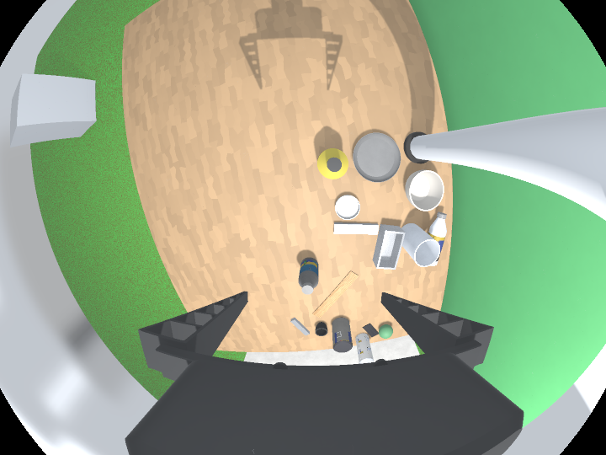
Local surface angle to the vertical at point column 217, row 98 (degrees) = 90
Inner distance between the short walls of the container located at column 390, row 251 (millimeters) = 107
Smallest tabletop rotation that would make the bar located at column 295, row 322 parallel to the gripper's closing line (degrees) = 53
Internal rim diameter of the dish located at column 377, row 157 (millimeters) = 131
